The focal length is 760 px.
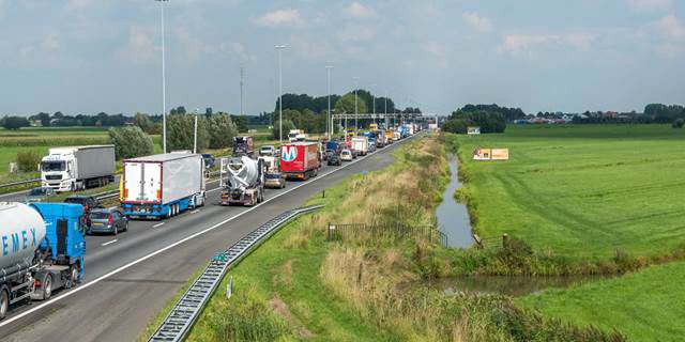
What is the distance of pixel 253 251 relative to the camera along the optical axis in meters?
36.5

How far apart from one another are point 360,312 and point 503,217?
30981 millimetres

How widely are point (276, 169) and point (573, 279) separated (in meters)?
40.8

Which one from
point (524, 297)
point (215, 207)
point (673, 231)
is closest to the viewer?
point (524, 297)

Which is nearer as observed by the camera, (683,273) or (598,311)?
(598,311)

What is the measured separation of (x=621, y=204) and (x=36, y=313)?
46684 mm

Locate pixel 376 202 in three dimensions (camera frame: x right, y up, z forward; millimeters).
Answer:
(2363, -2213, 53438)

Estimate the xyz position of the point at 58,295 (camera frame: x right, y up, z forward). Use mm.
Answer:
(-10191, -4472, 27344)

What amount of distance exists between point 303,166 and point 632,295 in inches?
1928

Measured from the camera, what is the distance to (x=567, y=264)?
38.8 meters

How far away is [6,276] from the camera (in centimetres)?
2397

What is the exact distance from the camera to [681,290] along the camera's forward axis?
3184 centimetres

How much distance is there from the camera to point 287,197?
208 feet

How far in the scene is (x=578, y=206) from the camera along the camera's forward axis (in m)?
59.4

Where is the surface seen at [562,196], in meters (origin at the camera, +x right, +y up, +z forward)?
(19.44, -2.22, 67.38)

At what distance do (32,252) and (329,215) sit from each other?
23.8 meters

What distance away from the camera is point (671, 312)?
95.0 ft

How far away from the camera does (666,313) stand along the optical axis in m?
28.8

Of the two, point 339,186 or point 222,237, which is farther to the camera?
point 339,186

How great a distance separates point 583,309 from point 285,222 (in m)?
20.0

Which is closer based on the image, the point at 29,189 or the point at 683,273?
the point at 683,273

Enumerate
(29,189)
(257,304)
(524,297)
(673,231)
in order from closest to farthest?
(257,304), (524,297), (673,231), (29,189)

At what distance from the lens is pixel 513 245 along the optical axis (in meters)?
39.5
